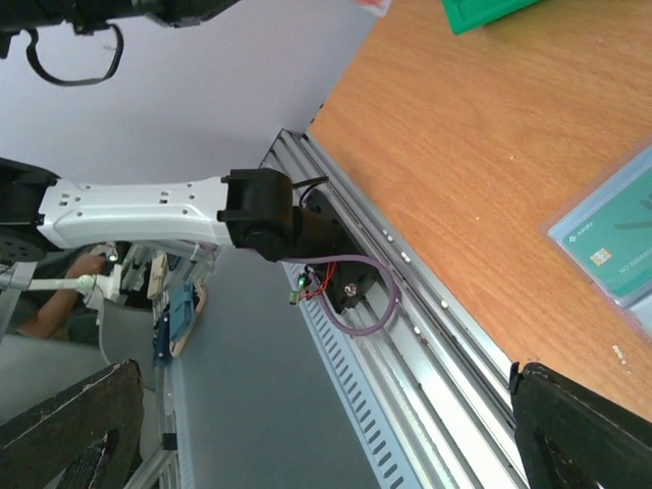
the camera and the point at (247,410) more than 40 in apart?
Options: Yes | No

No

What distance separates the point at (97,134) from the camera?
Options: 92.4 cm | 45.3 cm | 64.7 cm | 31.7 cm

64.7 cm

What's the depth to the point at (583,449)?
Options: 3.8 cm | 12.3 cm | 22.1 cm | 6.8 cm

6.8 cm

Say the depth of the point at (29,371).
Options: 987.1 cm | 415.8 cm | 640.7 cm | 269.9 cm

269.9 cm

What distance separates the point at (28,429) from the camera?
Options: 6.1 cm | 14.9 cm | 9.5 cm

6.1 cm

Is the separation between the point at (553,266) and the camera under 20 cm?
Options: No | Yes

No

